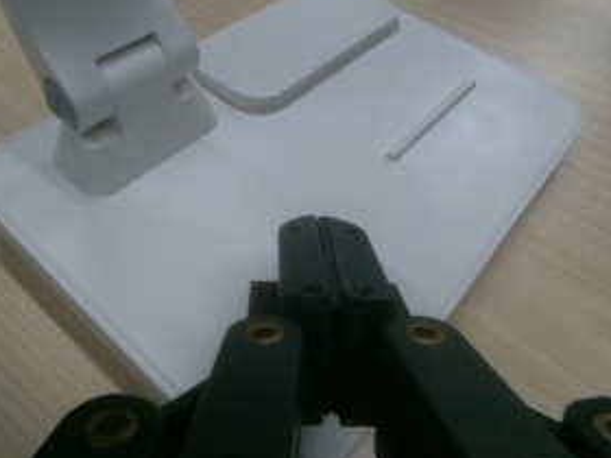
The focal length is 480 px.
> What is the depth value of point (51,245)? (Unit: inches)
4.4 inches.
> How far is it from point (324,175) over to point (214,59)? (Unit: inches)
2.3 inches.
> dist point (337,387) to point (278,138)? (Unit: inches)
3.4 inches.
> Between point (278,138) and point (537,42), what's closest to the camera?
Point (278,138).
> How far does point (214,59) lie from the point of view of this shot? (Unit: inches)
6.2 inches.
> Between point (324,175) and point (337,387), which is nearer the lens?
Point (337,387).
